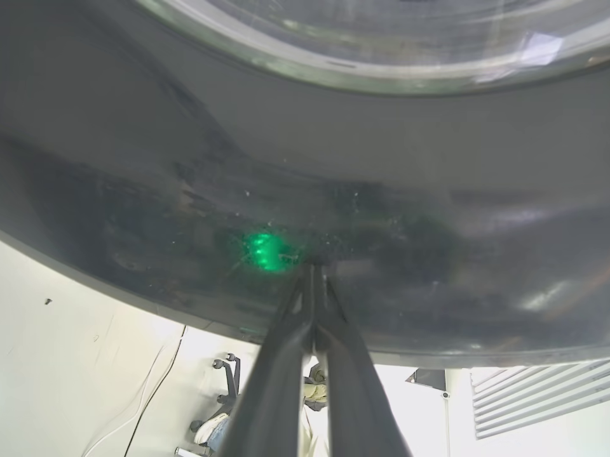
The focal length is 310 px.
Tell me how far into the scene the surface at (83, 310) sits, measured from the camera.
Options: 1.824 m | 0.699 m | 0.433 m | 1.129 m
0.699 m
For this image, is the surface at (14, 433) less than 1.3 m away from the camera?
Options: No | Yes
Yes
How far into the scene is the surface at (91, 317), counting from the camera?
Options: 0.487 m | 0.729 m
0.729 m
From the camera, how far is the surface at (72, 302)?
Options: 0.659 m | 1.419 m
0.659 m
